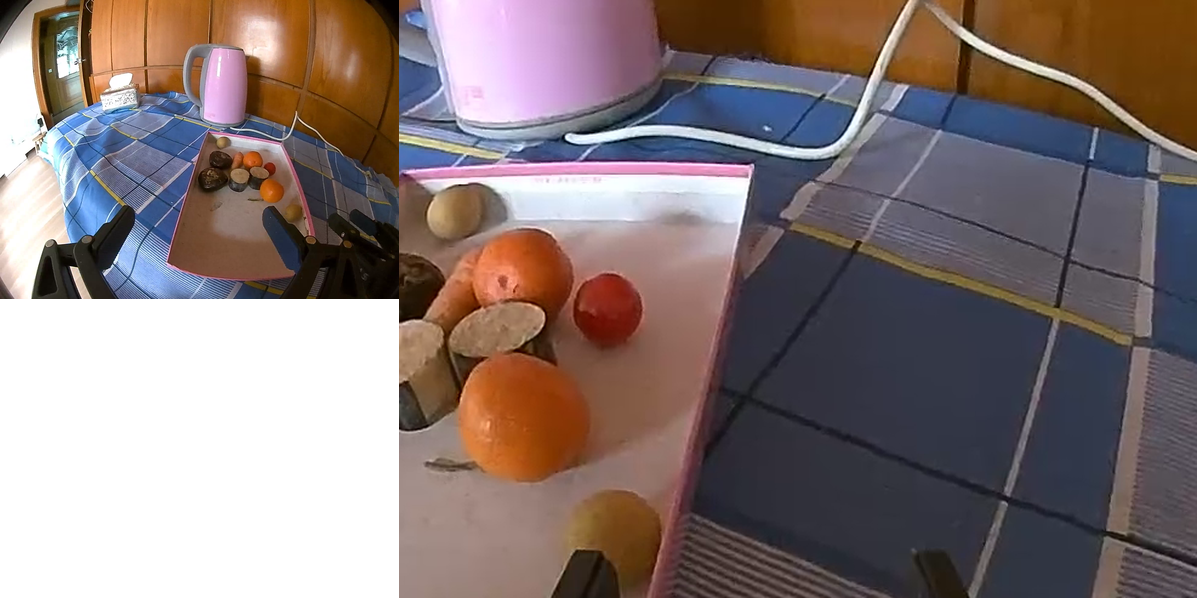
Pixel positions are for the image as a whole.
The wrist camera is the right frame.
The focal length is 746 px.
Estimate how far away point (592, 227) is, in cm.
33.9
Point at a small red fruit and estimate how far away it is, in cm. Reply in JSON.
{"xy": [608, 309], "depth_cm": 26.3}
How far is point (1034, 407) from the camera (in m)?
0.261
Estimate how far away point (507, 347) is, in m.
0.234
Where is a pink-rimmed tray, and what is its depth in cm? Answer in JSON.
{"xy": [708, 373], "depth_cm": 22.0}
